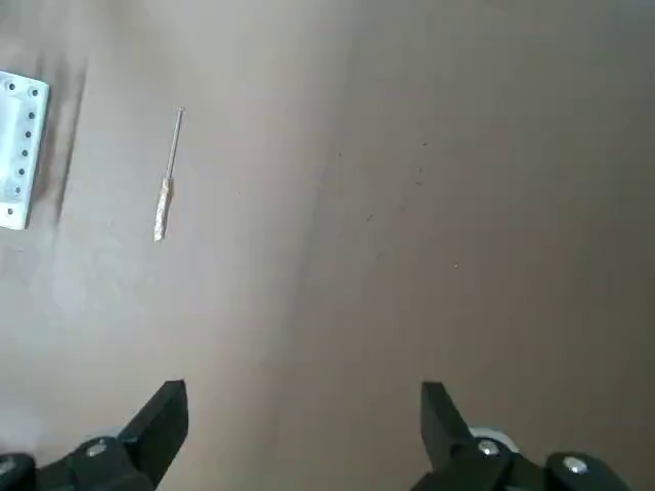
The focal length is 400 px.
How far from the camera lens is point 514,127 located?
1.849 ft

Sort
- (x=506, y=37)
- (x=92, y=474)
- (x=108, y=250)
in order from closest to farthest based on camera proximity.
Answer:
(x=92, y=474) < (x=506, y=37) < (x=108, y=250)

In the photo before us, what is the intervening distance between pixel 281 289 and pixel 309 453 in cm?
26.2

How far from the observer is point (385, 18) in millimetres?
556

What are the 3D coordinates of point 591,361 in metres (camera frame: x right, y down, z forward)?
(0.394, 0.172, 0.590)

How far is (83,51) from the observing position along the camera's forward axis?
57.2 cm

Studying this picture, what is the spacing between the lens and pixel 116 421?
620mm

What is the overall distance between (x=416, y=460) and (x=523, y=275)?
0.329m

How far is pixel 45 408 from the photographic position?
621 mm

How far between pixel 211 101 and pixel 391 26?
27.9 cm

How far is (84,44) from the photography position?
571 mm

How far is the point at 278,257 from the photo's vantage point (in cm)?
59.0

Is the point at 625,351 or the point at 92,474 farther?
the point at 625,351

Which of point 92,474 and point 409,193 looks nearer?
point 92,474

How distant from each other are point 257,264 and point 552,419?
0.507 m

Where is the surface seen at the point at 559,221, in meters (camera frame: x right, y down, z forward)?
(0.336, -0.038, 0.574)

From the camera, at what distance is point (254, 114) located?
57.3 centimetres

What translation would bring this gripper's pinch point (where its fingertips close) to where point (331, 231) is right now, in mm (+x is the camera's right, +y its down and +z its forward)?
(12, -78, 429)

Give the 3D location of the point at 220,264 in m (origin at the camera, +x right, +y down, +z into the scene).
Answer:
(-0.162, 0.026, 0.594)

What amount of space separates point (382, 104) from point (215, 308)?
1.275 ft

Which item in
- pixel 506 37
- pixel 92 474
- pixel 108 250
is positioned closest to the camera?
pixel 92 474

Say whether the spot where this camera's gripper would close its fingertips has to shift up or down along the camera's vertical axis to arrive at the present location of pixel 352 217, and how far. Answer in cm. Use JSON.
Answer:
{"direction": "up", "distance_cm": 9.8}

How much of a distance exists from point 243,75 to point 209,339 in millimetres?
395

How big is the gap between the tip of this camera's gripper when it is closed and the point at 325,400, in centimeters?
48.7

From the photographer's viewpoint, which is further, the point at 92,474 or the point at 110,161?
the point at 110,161

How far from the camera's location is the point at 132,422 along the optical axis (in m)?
0.109

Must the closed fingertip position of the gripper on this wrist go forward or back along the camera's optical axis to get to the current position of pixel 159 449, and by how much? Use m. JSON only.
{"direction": "back", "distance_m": 0.037}
